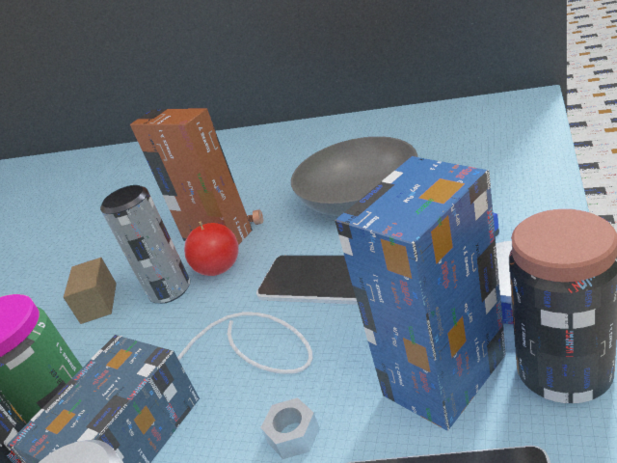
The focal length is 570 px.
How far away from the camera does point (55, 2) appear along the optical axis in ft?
3.253

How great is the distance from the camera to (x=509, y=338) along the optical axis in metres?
0.494

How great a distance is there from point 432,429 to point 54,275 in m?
0.565

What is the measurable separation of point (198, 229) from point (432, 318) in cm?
36.3

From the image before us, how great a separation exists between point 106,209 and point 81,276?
0.123m

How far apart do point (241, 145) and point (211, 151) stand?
32.3 centimetres

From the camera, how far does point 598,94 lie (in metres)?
2.540

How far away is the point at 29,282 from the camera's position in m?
0.783

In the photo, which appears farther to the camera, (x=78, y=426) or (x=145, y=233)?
(x=145, y=233)

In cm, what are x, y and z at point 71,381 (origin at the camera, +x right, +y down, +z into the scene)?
(-20.3, 12.9, 49.2)

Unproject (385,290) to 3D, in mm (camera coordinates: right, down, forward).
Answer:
(52, 40, 386)

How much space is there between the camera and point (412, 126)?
875 mm

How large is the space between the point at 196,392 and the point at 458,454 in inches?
9.36

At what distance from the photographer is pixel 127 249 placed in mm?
618

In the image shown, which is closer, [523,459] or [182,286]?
[523,459]

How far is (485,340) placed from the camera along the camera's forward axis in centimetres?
44.3

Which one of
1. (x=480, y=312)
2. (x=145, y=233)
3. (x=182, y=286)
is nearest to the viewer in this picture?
(x=480, y=312)

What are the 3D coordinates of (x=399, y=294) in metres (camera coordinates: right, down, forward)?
(0.060, 0.041, 0.377)

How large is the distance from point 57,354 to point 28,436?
0.089m

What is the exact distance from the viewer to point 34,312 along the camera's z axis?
0.512 metres

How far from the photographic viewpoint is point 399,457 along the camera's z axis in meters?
0.419

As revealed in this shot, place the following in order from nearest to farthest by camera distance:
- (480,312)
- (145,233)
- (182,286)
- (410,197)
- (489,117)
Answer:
(410,197) → (480,312) → (145,233) → (182,286) → (489,117)

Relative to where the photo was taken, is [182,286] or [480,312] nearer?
[480,312]
